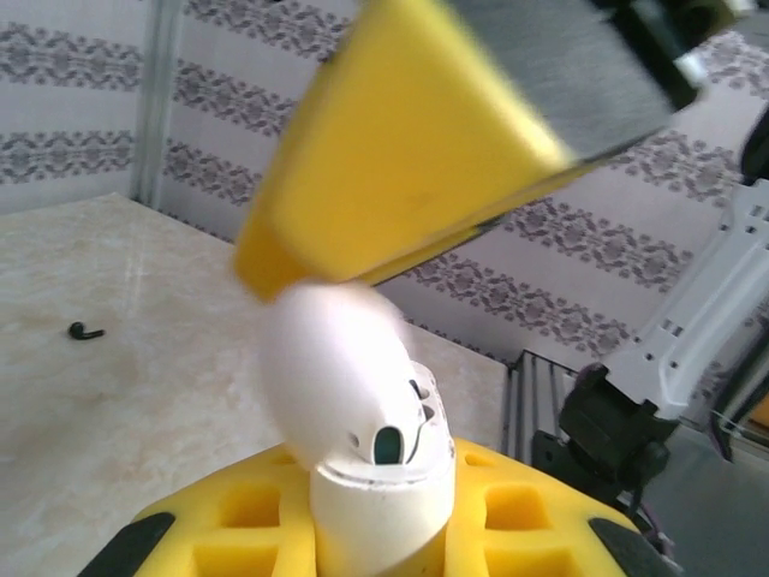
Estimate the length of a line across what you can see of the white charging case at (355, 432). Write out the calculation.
Real span ≈ 2.2 cm
Edges: (292, 453), (443, 405)
Apparent span = √((443 − 292)² + (453 − 405)²) = 158 px
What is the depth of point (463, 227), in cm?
6.6
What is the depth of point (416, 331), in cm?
70.9
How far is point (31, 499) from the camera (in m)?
0.318
